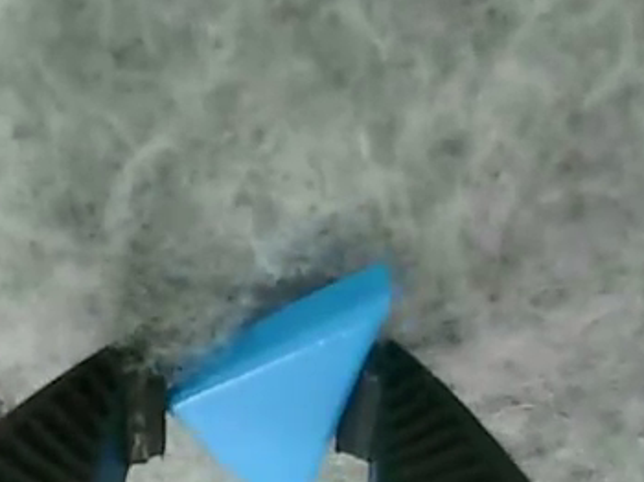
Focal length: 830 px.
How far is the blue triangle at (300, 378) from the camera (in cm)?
11.1
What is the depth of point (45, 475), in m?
0.09
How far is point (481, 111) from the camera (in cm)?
9.9
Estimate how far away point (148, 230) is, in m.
0.11
